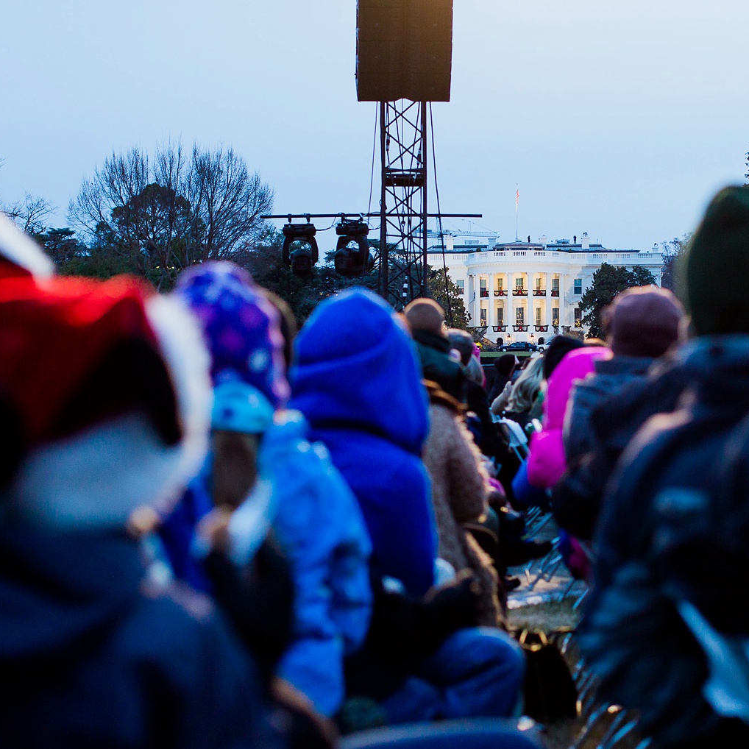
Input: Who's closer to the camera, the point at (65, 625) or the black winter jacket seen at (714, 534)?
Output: the point at (65, 625)
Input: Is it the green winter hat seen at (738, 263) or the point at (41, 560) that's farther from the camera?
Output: the green winter hat seen at (738, 263)
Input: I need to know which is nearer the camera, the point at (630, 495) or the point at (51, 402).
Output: the point at (51, 402)
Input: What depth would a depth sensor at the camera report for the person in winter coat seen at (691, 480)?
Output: 7.9ft
